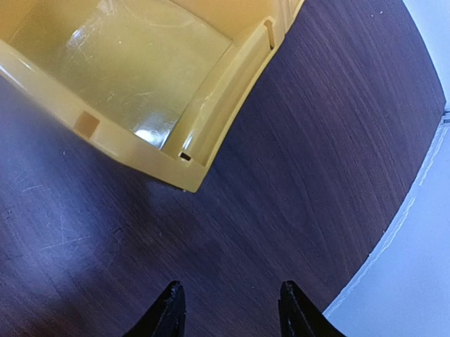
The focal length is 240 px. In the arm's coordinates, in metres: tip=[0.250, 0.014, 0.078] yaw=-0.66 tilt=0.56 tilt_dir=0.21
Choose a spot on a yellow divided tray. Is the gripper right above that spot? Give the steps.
Yellow divided tray: pixel (150, 78)
Where the gripper would land: (193, 247)
Gap right in the picture ≈ -0.028 m
Gap up in the picture ≈ 0.114 m
Picture right, in the arm's axes = (cos(yaw), sin(yaw)) = (cos(-0.66), sin(-0.66)) = (0.790, -0.613)
Picture up, in the arm's axes = (-sin(yaw), cos(yaw)) = (0.613, 0.790)
Move = gap right * picture right + gap up * picture up = -0.028 * (0.790, -0.613) + 0.114 * (0.613, 0.790) = (0.048, 0.107) m
Target = tip + move = (0.250, 0.014) + (0.048, 0.107) = (0.298, 0.121) m
Length of the move = sqrt(0.048^2 + 0.107^2) = 0.117 m
Lined up (within 0.02 m)? 0.117 >= 0.02, so no
